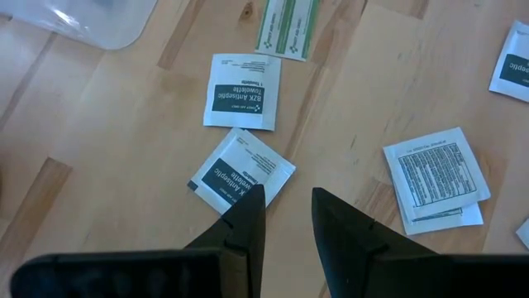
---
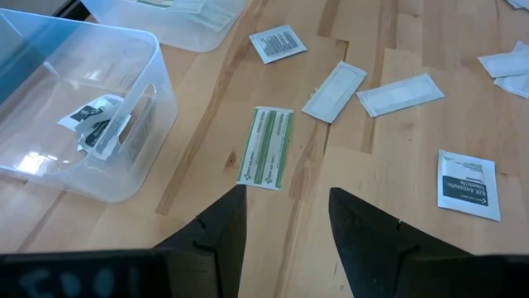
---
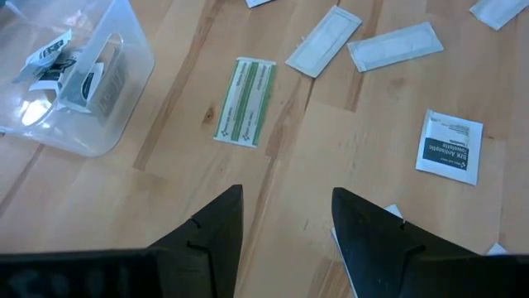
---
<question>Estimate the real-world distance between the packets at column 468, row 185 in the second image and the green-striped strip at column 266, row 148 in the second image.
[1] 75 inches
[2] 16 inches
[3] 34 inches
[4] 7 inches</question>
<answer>[4]</answer>
